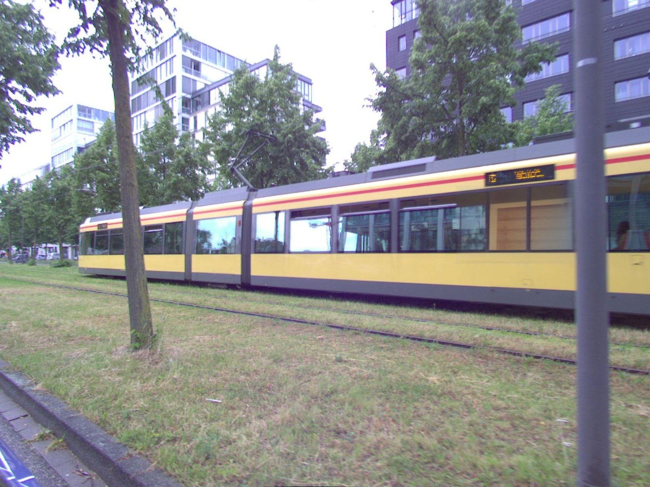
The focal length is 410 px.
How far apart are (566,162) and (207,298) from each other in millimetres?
9450

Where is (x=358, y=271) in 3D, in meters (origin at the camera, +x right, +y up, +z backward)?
(0.83, -0.67, -10.09)

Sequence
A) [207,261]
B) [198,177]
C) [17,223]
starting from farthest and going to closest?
1. [17,223]
2. [198,177]
3. [207,261]

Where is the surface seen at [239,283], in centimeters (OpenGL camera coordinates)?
(-277, -127, -1301)

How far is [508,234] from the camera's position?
7.95 meters

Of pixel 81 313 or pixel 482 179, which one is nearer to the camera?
pixel 482 179

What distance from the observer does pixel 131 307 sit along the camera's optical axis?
1001cm

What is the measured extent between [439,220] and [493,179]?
1.33 meters

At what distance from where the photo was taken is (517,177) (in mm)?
7805

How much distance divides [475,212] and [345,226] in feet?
14.0

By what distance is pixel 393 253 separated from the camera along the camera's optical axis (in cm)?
952

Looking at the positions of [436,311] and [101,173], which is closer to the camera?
[436,311]

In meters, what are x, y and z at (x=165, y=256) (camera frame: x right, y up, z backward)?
(-6.43, -0.52, -16.14)

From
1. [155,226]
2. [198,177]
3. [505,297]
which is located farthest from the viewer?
[198,177]

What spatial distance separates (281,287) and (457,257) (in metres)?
5.33

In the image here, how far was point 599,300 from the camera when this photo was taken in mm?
6927

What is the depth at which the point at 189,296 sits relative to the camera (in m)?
12.2

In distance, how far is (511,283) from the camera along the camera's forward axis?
7798 millimetres

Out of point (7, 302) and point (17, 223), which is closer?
point (7, 302)

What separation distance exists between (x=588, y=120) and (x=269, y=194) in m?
11.1

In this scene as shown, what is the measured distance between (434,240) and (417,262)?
0.63m

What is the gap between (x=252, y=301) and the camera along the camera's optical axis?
10.8 metres

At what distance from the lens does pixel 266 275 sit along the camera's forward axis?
12293 mm
